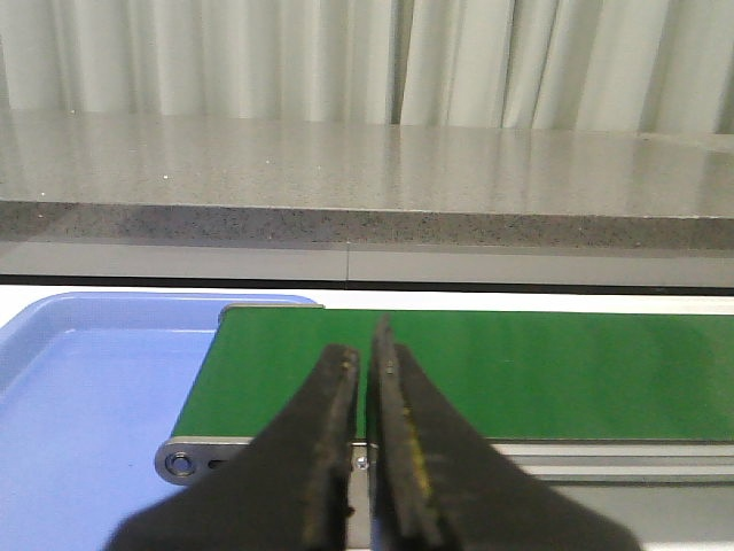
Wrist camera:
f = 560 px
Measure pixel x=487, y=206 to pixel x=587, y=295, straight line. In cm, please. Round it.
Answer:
about 14 cm
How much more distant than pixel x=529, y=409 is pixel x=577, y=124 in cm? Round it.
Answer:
about 67 cm
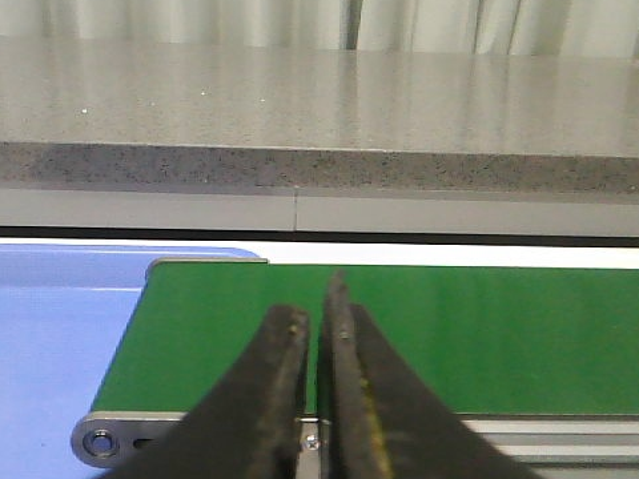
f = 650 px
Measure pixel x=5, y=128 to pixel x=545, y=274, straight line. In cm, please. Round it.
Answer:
about 47 cm
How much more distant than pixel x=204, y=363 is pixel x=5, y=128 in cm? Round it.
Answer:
about 24 cm
